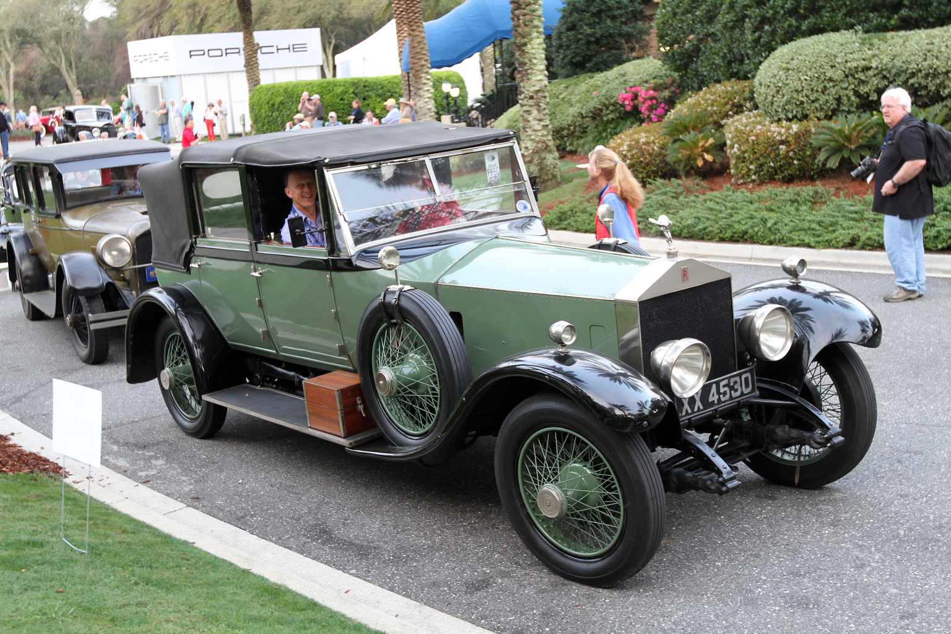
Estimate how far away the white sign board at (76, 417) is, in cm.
382.0
